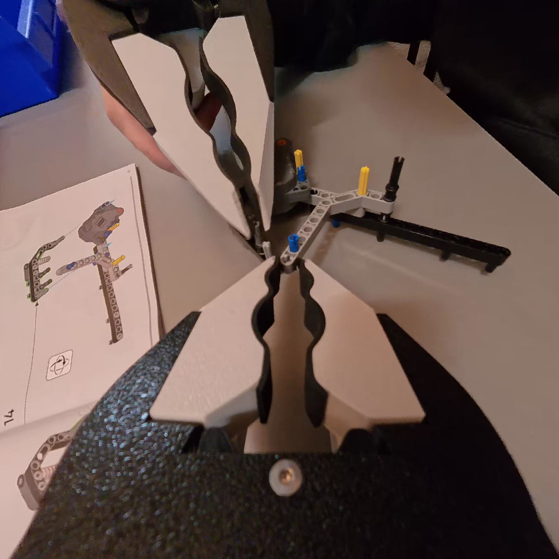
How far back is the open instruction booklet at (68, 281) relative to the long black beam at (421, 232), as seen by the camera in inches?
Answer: 2
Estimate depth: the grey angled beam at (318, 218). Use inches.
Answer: 6
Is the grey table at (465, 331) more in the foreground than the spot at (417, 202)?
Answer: Yep
